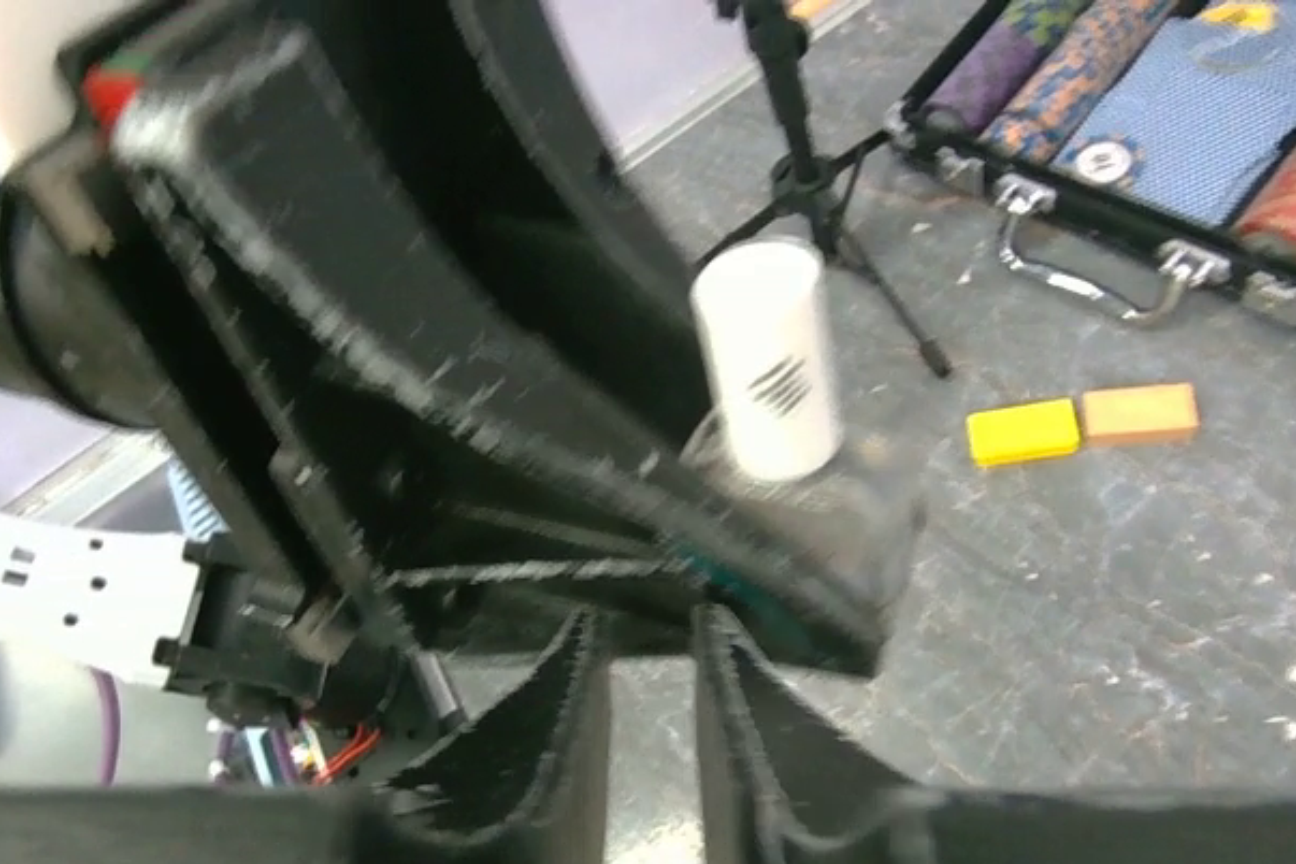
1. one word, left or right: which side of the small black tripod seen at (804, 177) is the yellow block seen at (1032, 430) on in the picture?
right
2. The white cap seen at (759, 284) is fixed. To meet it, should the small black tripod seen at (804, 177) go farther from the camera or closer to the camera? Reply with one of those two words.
closer
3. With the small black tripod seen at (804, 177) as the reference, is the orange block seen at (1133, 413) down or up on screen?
down
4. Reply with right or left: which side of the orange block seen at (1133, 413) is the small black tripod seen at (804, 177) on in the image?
left
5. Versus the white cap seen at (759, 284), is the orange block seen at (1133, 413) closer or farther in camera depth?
farther
